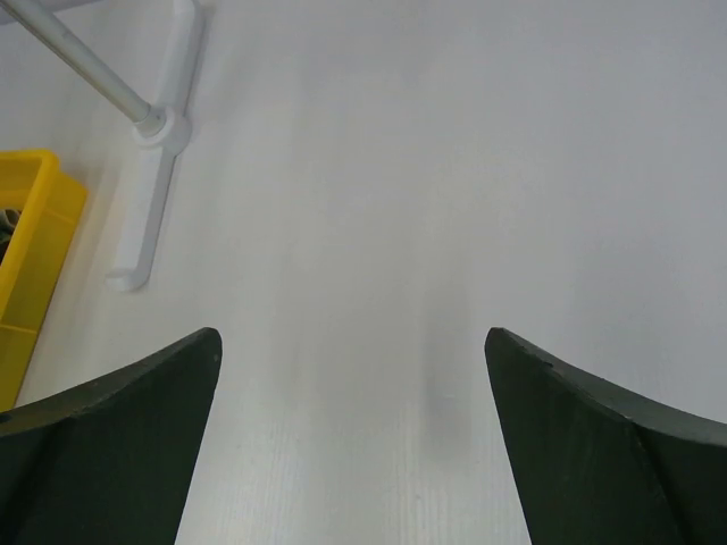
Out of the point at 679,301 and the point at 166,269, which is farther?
the point at 166,269

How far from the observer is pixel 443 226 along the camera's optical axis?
1.215ft

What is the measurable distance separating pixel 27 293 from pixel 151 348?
0.151 meters

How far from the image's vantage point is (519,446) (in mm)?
121

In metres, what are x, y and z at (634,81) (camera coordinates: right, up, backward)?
(0.223, 0.161, -0.362)

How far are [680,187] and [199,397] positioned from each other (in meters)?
0.359

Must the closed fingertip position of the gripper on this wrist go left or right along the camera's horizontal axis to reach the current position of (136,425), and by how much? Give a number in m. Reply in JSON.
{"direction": "left", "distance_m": 0.044}

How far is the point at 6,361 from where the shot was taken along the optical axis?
1.405ft

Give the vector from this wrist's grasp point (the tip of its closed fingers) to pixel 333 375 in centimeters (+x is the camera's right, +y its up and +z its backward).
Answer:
(-2.0, -5.9, -20.8)

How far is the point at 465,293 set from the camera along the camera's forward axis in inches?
13.67

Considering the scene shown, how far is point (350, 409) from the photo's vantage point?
1.131ft

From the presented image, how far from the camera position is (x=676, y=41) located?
0.363 meters

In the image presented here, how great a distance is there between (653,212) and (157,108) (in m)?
0.473

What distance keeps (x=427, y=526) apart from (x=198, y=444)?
23.2cm

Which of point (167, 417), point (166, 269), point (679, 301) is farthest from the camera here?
point (166, 269)

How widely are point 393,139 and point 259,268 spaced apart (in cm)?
17.2

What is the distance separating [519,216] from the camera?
13.94 inches

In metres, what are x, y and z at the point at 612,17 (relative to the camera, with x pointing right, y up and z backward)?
(0.219, 0.227, -0.386)

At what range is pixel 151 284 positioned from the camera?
0.442 m

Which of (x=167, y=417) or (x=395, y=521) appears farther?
(x=395, y=521)

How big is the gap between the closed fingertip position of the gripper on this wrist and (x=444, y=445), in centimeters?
20.6

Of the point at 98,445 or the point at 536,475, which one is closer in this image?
the point at 98,445

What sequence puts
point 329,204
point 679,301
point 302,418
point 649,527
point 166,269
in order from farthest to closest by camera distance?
point 166,269, point 329,204, point 302,418, point 679,301, point 649,527

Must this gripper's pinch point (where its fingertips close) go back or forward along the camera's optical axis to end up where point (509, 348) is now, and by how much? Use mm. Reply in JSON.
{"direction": "back", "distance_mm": 20}

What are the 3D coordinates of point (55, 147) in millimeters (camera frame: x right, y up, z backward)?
(-391, 164, -557)

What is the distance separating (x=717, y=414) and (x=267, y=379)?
0.318 meters

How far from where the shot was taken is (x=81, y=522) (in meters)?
0.075
